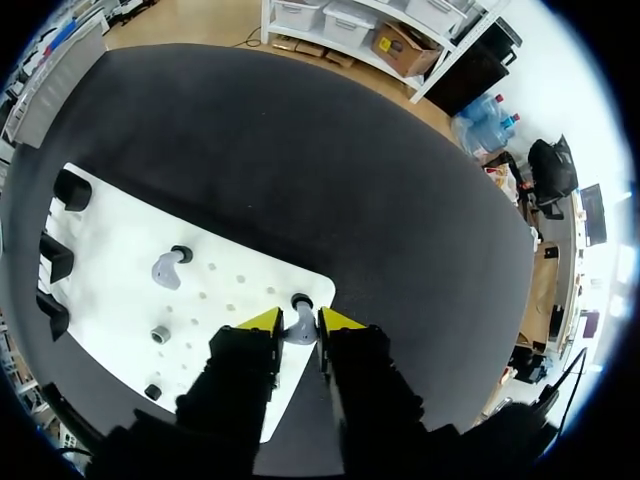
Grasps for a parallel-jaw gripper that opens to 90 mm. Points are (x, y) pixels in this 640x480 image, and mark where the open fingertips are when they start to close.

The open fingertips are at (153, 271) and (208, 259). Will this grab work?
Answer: Yes

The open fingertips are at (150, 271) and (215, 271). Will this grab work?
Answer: Yes

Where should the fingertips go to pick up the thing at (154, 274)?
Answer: [[176, 231], [183, 299]]

